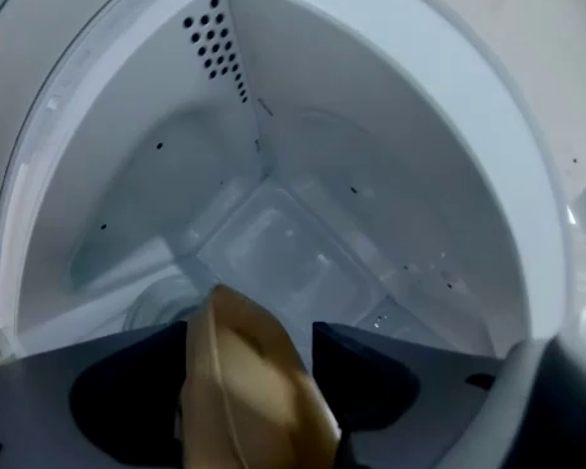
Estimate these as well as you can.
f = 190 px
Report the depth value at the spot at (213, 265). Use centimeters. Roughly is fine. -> About 24 cm from the camera.
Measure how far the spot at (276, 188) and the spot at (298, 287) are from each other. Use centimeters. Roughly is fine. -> It's about 14 cm.
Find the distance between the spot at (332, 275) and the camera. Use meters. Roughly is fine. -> Roughly 0.27 m from the viewpoint.
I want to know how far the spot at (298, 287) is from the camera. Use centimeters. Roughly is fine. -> The camera is 27 cm from the spot at (298, 287).
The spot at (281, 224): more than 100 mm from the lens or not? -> Yes.
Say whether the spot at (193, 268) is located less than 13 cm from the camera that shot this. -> No.
